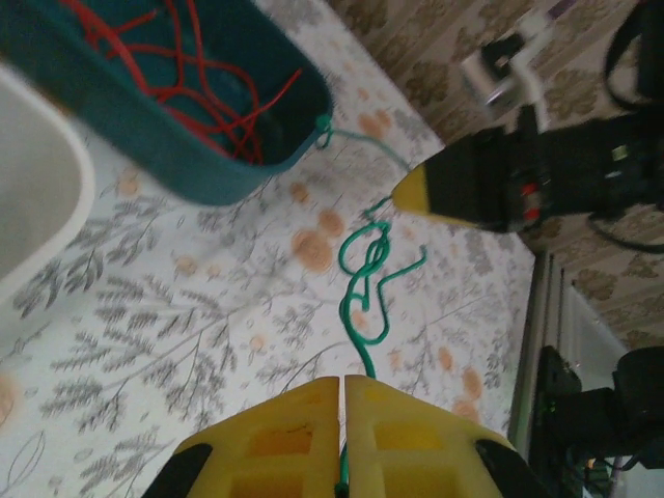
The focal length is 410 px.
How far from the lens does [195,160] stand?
0.231 m

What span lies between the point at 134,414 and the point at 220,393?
1.84 inches

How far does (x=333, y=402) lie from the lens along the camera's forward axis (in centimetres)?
7.8

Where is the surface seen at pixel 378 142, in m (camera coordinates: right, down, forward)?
(0.050, -0.125, 0.473)

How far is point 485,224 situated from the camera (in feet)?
0.832

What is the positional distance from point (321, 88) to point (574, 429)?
15.69 inches

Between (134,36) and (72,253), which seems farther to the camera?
(134,36)

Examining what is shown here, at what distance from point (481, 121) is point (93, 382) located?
0.584 m

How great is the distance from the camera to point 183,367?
22.7 cm

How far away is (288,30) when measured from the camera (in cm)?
46.4

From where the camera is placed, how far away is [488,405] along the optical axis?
381 millimetres

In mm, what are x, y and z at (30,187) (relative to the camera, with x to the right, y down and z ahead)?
(-150, -31, 196)

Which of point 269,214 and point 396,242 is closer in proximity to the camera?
point 269,214

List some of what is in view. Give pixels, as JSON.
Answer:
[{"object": "green cable", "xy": [365, 283]}]

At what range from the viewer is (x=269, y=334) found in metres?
0.271

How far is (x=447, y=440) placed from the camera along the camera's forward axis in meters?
0.064

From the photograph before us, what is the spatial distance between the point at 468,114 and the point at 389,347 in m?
0.419

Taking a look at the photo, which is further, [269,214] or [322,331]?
[269,214]
